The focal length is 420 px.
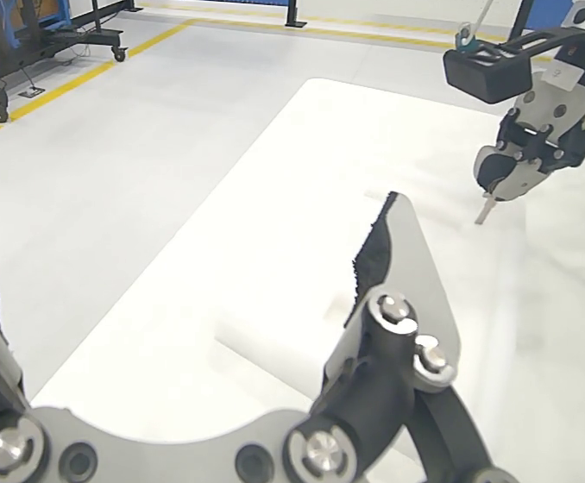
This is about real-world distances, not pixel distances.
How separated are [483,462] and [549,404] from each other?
0.350 m

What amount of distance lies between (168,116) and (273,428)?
2008 millimetres

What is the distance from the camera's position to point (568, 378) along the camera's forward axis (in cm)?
41.1

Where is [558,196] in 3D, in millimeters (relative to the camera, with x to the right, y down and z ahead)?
(336, -62, 623)

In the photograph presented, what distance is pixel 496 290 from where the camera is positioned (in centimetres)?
41.5

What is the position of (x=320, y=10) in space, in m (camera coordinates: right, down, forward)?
(0.252, -1.756, 3.110)

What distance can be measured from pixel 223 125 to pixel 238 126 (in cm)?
7.3

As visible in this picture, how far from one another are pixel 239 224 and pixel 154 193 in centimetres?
106.7

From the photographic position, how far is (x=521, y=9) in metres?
2.789

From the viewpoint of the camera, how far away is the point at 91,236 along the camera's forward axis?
4.059 feet

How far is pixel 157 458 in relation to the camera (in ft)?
0.202

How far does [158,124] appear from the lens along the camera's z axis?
181.6 centimetres

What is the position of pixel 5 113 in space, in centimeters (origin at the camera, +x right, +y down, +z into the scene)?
(-136.7, -60.4, 167.3)

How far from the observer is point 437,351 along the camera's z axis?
3.75 inches

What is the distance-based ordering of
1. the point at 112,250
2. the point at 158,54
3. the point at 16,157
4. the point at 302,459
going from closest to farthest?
1. the point at 302,459
2. the point at 112,250
3. the point at 16,157
4. the point at 158,54

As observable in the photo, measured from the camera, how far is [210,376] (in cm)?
33.8

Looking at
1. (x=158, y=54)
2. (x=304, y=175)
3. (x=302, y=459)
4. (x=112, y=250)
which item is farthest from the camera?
(x=158, y=54)

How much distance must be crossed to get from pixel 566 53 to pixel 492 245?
0.596 feet

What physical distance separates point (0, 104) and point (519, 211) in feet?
6.770

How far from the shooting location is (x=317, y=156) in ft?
1.980

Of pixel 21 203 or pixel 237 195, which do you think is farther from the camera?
pixel 21 203

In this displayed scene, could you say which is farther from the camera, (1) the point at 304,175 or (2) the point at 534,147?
(1) the point at 304,175
